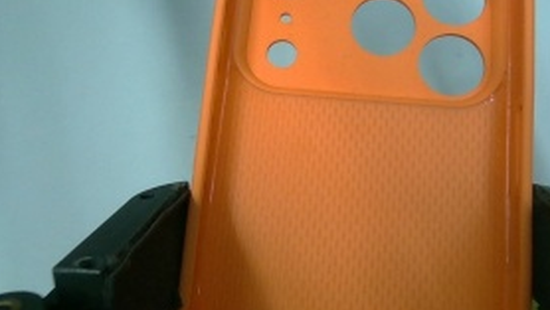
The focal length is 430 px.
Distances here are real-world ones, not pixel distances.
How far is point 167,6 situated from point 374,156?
0.522 feet

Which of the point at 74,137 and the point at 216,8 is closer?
the point at 216,8

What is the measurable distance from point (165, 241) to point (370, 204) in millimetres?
41

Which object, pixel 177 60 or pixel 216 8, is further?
pixel 177 60

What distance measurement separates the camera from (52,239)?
0.183 m

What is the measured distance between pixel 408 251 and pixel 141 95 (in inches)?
5.94

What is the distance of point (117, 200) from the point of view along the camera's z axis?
18.6cm

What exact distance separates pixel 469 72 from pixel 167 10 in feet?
0.476

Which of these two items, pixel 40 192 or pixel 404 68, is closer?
pixel 404 68

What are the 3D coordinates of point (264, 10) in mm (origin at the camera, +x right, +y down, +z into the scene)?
(-2, -32, 99)

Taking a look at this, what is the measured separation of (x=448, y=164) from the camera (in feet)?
0.287

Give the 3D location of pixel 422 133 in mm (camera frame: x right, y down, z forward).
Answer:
(31, -5, 89)

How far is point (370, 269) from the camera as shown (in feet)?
0.279

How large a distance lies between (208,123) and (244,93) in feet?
0.037

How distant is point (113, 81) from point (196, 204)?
13.6cm

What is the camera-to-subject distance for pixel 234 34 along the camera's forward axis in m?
0.097

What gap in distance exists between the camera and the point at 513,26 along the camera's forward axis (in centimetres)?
8.8

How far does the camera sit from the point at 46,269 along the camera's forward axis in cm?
17.9

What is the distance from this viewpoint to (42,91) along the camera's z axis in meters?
0.203

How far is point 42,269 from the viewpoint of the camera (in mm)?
179

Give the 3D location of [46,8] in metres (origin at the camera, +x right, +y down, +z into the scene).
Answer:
(-0.108, -0.069, 0.216)
